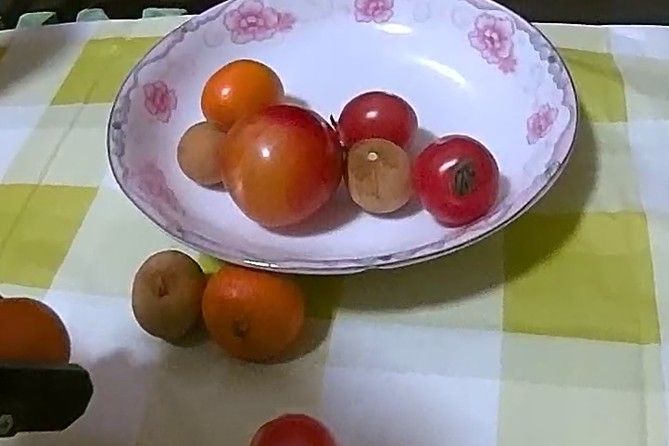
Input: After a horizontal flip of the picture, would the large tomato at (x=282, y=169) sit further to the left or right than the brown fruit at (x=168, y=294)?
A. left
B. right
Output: A
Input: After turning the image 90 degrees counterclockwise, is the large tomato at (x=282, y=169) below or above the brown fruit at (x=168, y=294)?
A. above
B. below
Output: A
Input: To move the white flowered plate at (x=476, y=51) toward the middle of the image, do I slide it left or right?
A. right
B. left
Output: B
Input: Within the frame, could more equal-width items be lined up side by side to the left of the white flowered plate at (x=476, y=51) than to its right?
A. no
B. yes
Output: B
